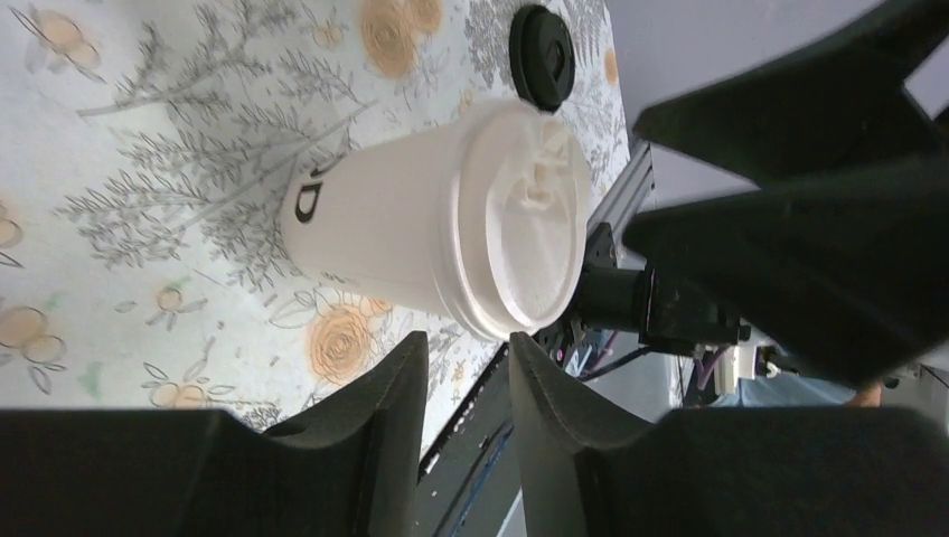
width of the cup located at (x=437, y=223) in scene	7.5 cm
the smooth snap-on lid located at (x=542, y=45) camera range	37.8 cm
measured distance the cup located at (x=437, y=223) to the smooth snap-on lid located at (x=542, y=45)	29.0 cm
the cup located at (x=437, y=223) real-world length	11.0 cm
